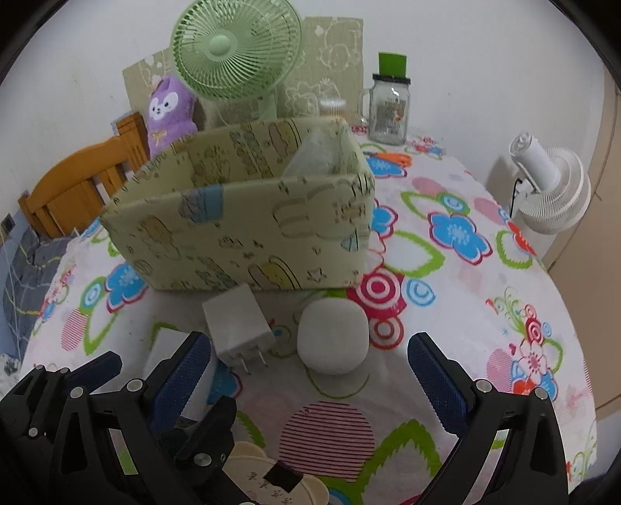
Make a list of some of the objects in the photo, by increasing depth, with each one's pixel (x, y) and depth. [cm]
cream patterned storage box: [214, 210], 12.5 cm
white power adapter: [239, 331], 14.7 cm
clear plastic bag: [318, 154], 19.4 cm
orange plastic object: [404, 161], 35.2 cm
purple plush toy: [171, 105], 36.5 cm
glass mason jar: [387, 121], 36.7 cm

